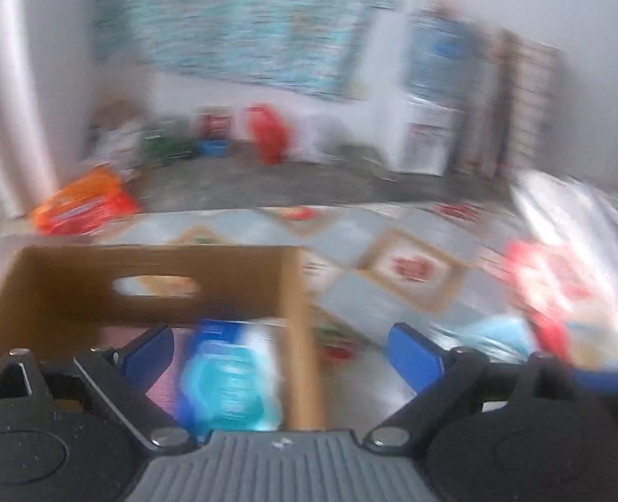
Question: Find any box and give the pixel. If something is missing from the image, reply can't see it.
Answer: <53, 291>

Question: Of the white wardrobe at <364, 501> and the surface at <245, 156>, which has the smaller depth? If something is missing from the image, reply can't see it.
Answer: can't see it

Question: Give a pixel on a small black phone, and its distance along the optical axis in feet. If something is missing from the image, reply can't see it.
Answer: can't see it

